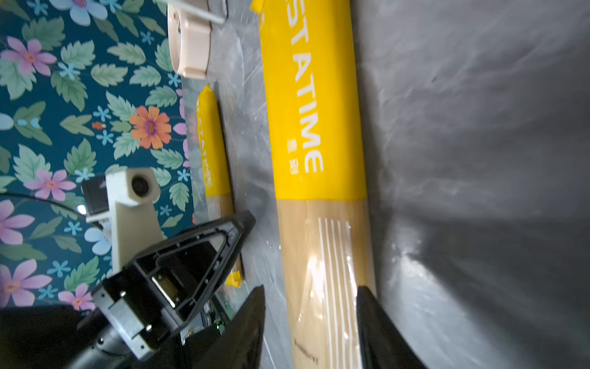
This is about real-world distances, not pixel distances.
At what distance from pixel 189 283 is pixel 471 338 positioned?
0.189 metres

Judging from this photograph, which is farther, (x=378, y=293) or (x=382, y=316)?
(x=378, y=293)

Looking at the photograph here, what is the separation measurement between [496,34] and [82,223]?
740 mm

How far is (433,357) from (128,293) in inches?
7.98

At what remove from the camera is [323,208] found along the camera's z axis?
0.397 feet

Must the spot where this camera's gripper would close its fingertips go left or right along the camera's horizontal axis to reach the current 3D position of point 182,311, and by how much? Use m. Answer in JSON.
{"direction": "left", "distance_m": 0.098}

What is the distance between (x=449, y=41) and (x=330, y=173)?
7.5 cm

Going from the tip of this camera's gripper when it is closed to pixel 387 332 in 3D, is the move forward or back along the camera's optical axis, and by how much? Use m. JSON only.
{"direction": "back", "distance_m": 0.025}

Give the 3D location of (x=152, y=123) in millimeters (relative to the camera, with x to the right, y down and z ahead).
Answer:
(-422, -138, 554)

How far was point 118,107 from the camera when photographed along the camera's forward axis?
1.675ft

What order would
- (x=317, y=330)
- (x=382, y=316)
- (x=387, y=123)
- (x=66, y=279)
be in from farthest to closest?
1. (x=66, y=279)
2. (x=317, y=330)
3. (x=387, y=123)
4. (x=382, y=316)

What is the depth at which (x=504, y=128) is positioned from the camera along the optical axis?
75mm

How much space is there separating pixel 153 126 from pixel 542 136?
70.7 centimetres

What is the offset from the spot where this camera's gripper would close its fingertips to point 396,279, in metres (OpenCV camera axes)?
(0.050, 0.002, 0.020)

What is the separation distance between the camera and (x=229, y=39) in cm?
26.2

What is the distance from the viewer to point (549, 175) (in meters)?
0.068

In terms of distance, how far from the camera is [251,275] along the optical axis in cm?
27.8

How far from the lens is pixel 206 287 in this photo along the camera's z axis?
166 mm

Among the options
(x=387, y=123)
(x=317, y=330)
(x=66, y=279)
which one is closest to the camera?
(x=387, y=123)

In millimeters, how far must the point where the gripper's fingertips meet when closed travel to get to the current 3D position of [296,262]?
47

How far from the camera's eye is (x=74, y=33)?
45.9cm

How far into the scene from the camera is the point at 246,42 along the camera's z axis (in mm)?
227

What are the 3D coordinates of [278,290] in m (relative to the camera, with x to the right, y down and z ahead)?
(-0.032, 0.114, 0.222)

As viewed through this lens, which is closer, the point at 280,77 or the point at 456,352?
the point at 456,352

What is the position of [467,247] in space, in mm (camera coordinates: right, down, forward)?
(67, 28, 88)

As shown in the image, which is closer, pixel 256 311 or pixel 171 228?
pixel 256 311

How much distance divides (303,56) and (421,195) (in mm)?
97
